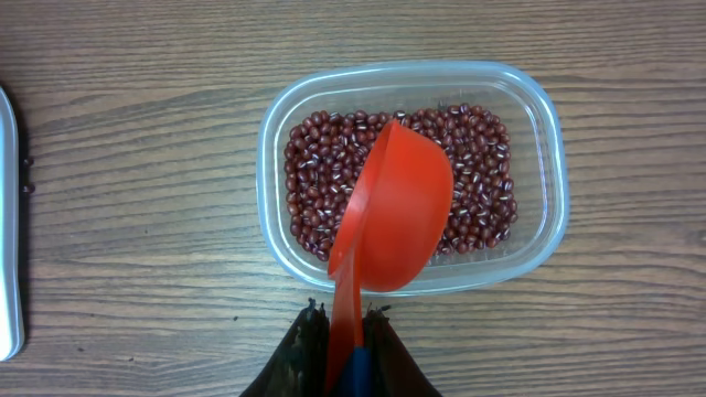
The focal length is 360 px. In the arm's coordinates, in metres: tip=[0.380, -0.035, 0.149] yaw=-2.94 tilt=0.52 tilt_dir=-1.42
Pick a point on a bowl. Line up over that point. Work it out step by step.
Bowl: pixel (391, 86)
Where the gripper would land: (344, 266)
Offset right in the image ≈ 0.023 m
Offset up in the image ≈ 0.103 m
Image right, in the arm's axes = (cos(yaw), sin(yaw)) = (cos(-2.94), sin(-2.94)) = (-0.980, -0.200)
Image up, in the arm's axes = (-sin(yaw), cos(yaw)) = (0.200, -0.980)
Move = offset right · image right + offset up · image up = 0.023 · (-0.980, -0.200) + 0.103 · (0.200, -0.980) = (-0.002, -0.106) m
Target = tip + move = (0.380, -0.035) + (-0.002, -0.106) = (0.378, -0.141) m
Length of the move = √((-0.002)² + (-0.106)²) = 0.106 m
Already lined up (within 0.02 m)? 0.106 ≥ 0.02, so no
